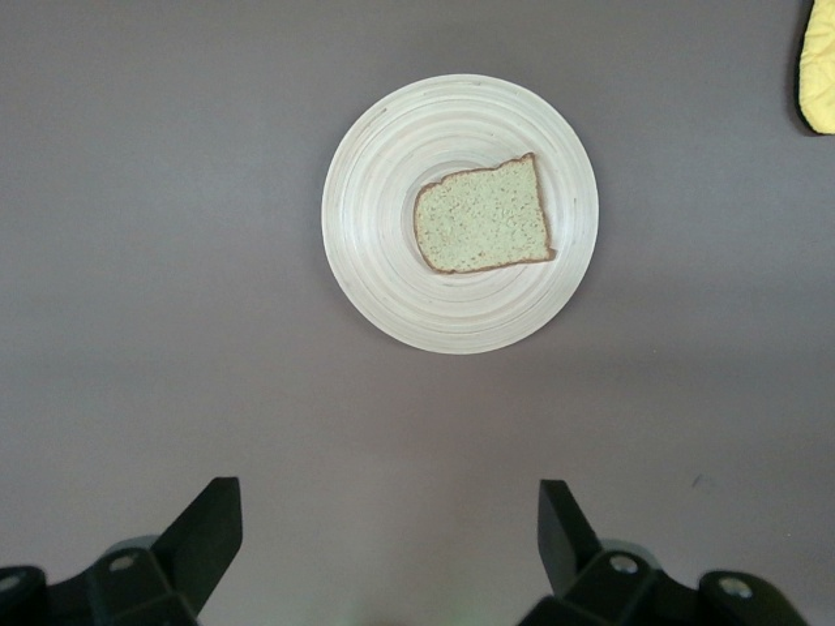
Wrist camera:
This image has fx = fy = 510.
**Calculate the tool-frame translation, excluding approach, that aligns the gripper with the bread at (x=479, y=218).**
7 centimeters right / 14 centimeters up

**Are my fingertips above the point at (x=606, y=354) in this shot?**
no

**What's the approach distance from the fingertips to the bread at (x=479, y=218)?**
approx. 41 centimeters

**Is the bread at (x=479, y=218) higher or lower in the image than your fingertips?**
higher

